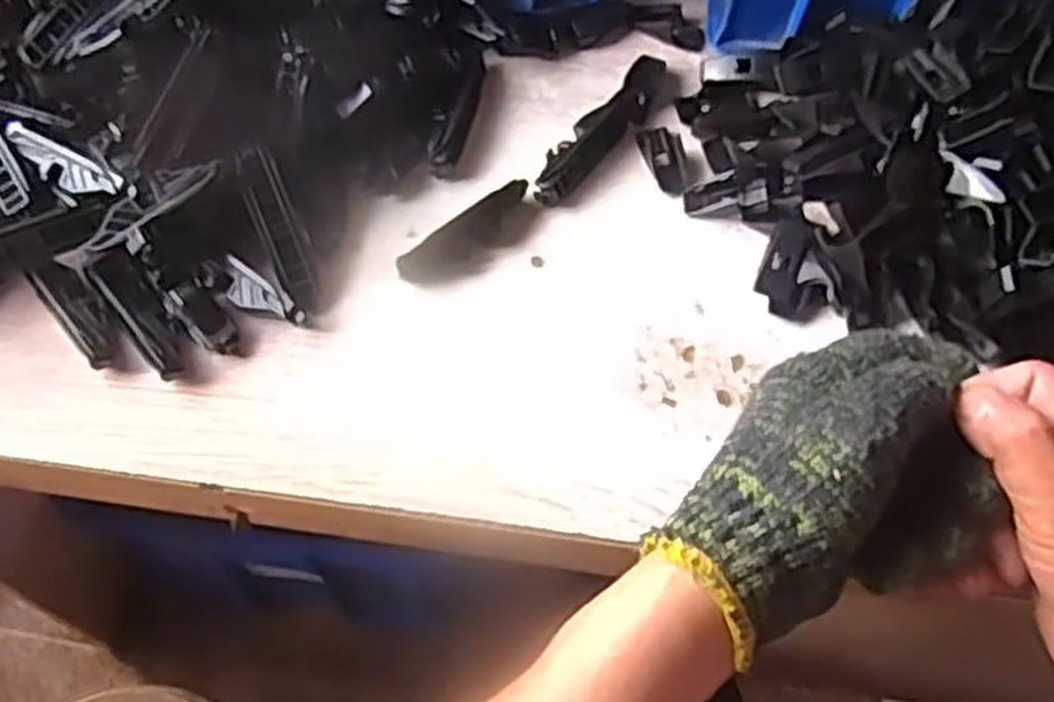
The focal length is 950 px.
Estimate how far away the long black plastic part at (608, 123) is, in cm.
50.0
